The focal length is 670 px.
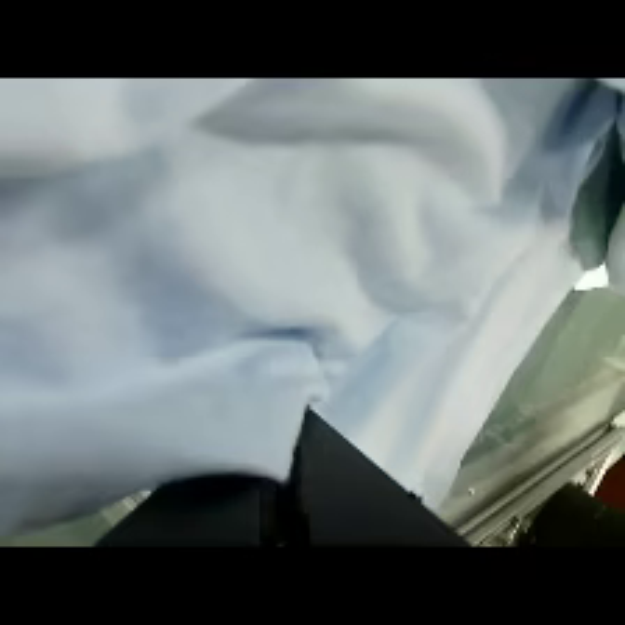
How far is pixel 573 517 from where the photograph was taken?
18.47 inches

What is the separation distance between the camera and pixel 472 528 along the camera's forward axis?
0.420 m

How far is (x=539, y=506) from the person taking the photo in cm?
47.8

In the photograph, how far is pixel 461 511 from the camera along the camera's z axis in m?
0.398

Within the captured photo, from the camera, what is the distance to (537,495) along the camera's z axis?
47.1 cm

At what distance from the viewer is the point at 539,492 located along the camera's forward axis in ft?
1.554

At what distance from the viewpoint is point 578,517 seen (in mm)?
468
